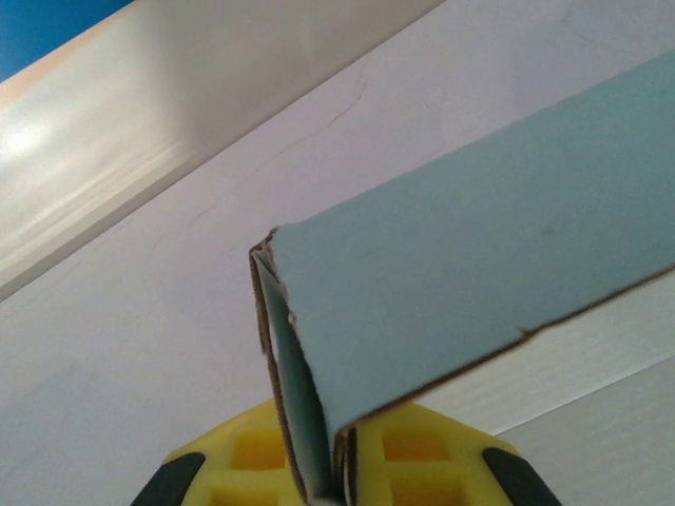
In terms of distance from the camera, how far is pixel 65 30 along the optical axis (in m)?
0.315

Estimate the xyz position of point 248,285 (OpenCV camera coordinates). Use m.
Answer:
(-0.057, 0.021, 0.266)

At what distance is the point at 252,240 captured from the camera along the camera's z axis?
29.3cm

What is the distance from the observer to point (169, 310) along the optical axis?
0.279 meters

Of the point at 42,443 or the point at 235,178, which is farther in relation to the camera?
the point at 235,178

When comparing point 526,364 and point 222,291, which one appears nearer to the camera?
point 526,364

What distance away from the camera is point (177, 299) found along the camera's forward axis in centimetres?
28.2

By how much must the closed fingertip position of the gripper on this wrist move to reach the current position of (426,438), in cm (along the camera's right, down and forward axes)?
(1.3, -0.3, -2.3)

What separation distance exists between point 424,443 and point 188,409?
188 millimetres

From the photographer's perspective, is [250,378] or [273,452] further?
[250,378]

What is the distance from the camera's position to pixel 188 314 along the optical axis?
10.61 inches

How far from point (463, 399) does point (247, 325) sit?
0.424ft

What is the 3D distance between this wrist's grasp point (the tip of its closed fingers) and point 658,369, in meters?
0.136

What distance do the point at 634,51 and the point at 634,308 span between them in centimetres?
19.5

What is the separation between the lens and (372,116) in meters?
0.333

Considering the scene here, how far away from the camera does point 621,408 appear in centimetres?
15.2

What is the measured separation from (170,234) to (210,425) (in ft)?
0.576

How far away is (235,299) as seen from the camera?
26.1 cm

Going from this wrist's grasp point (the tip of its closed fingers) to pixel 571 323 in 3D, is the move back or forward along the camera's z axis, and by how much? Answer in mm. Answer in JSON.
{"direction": "forward", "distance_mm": 85}

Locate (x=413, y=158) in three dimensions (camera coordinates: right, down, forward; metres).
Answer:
(0.052, -0.064, 0.283)

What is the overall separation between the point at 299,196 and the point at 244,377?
13.7 cm

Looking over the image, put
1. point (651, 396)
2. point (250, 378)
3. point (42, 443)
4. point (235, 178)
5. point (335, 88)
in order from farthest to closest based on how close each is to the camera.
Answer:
point (335, 88) → point (235, 178) → point (42, 443) → point (250, 378) → point (651, 396)

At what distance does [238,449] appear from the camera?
6.5 cm

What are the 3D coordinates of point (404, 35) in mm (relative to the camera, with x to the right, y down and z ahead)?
(64, -211, 400)

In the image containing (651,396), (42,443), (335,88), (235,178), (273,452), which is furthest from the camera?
(335,88)

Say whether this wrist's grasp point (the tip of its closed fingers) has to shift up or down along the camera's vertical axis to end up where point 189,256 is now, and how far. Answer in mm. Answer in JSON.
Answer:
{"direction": "up", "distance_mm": 32}

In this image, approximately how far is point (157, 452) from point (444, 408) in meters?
0.149
